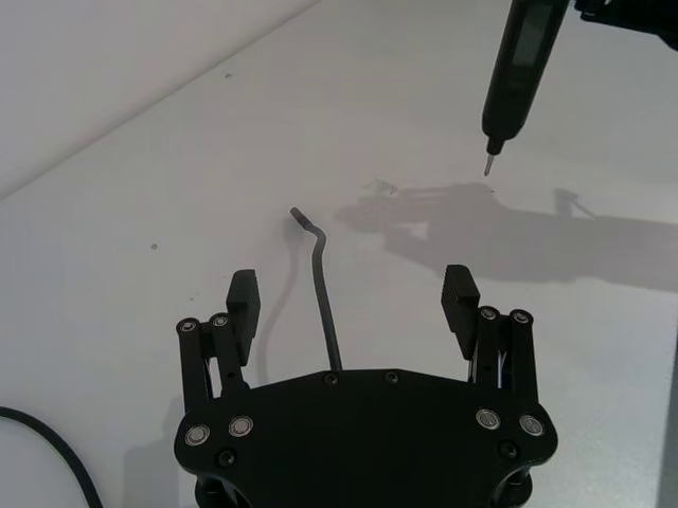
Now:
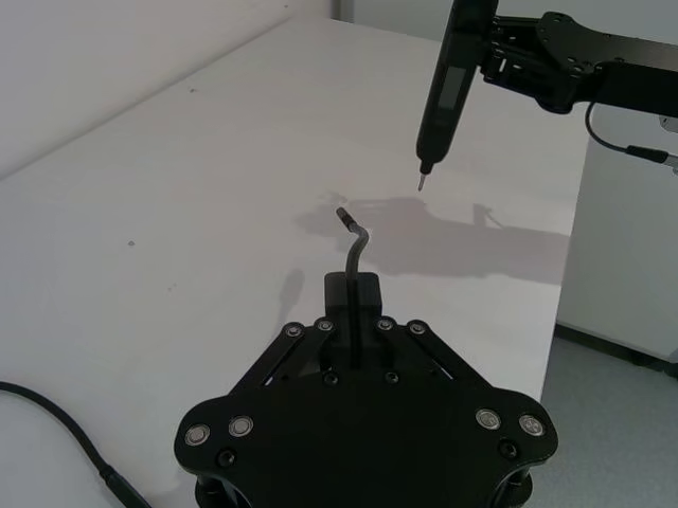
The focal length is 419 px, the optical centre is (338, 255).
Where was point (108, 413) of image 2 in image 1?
[112, 446]
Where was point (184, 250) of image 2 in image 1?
[212, 250]
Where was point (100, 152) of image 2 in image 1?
[131, 146]
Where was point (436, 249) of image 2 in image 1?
[508, 246]
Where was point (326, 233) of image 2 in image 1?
[373, 228]
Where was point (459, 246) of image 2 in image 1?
[536, 241]
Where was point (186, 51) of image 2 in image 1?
[223, 35]
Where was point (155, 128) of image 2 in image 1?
[189, 118]
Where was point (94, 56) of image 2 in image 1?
[123, 43]
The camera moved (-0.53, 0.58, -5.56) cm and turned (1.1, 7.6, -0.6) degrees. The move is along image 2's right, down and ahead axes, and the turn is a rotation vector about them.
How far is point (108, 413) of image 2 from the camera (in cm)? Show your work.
Same point in image 1: (112, 446)
Lens distortion: small
Corrected for the turn = (112, 446) rotated by (-1.1, -7.6, 0.6) degrees = (29, 470)
Disparity in x = 29 - 108 = -79 px
Pixels from centre = 29 - 338 = -309 px
Depth = (focal length × move right - pixels from centre × move ahead) / disparity = (419 × (-0.53) - (-309) × (-5.56)) / (-79) = (-222.07 - 1718.04) / (-79) = -1940.11 / (-79) = 24.6 cm
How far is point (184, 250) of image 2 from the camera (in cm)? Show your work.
Same point in image 1: (212, 250)
Lens distortion: small
Corrected for the turn = (212, 250) rotated by (-1.1, -7.6, 0.6) degrees = (149, 256)
Disparity in x = 149 - 184 = -35 px
Pixels from centre = 149 - 338 = -189 px
Depth = (focal length × move right - pixels from centre × move ahead) / disparity = (419 × (-0.53) - (-189) × (-5.56)) / (-35) = (-222.07 - 1050.84) / (-35) = -1272.91 / (-35) = 36.4 cm
